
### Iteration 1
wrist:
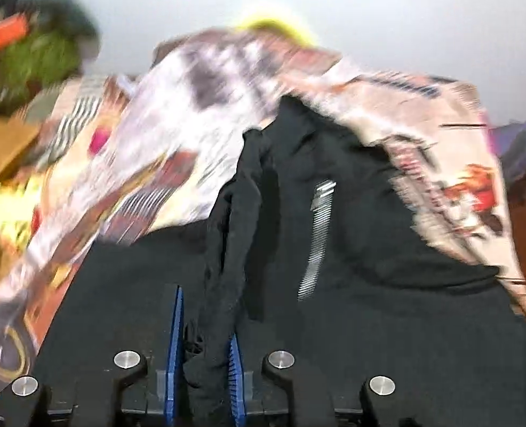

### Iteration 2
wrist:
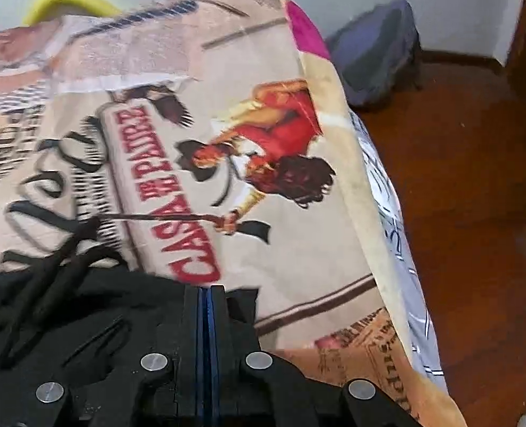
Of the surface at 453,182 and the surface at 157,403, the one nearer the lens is the surface at 157,403.
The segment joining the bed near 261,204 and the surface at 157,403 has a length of 22.1 centimeters.
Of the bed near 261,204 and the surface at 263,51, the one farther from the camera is the surface at 263,51.
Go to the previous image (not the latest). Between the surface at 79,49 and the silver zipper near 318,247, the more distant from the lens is the surface at 79,49.
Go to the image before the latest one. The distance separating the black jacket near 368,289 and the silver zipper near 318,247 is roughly 6.5 centimeters.
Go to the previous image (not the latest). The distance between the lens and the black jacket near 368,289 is 28.2 centimeters.
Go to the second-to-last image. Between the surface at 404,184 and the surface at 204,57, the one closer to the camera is the surface at 404,184.
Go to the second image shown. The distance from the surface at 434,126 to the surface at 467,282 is 61.7 centimeters.
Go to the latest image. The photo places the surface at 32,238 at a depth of 20.6 centimeters.
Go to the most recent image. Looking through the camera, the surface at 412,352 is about 21.7 centimeters away.
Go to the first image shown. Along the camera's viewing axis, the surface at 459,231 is 42.1 centimeters out.
